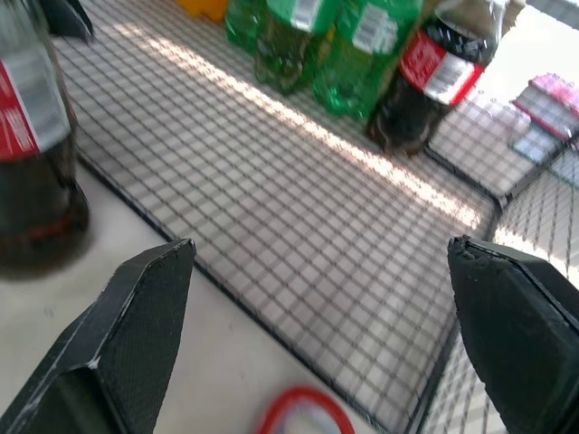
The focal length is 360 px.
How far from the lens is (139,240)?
0.667ft

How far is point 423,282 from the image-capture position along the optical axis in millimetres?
253

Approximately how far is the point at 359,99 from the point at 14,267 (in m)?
0.294

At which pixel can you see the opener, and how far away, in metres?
(303, 411), 0.170 metres

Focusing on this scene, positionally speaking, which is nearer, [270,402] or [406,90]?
[270,402]

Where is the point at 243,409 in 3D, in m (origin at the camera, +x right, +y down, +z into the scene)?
(-0.018, 0.088, 0.162)

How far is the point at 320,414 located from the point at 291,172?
0.175 meters

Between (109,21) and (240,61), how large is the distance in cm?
13.1

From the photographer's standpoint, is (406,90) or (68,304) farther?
(406,90)

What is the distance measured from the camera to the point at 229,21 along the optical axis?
369 millimetres

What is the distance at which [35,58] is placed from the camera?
117mm

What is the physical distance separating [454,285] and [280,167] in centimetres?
20.4

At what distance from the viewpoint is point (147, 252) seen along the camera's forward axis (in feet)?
0.278

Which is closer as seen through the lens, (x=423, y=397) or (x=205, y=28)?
(x=423, y=397)

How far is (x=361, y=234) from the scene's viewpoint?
0.871 ft

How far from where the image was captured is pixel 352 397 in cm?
18.3

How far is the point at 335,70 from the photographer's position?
0.328 meters

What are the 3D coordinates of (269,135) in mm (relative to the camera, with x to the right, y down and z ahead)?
(-13, -70, 310)
